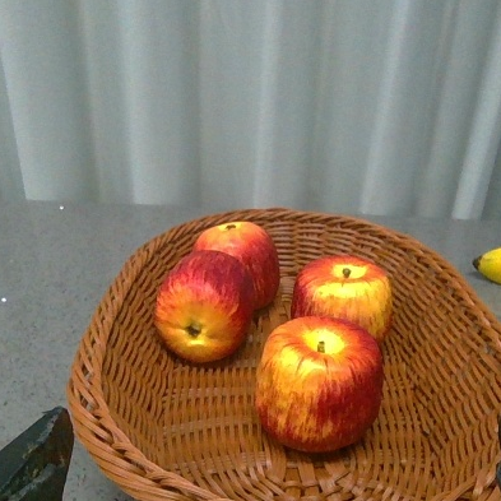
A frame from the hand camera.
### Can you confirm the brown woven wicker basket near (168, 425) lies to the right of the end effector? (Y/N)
N

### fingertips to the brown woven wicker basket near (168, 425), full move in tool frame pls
left: 4.5 centimeters, down: 13.8 centimeters and forward: 14.6 centimeters

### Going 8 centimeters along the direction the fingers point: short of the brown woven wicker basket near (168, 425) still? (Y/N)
Y

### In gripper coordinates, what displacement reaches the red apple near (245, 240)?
right: 0.2 centimeters, down: 7.6 centimeters and forward: 27.5 centimeters

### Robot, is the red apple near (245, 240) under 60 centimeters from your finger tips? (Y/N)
Y

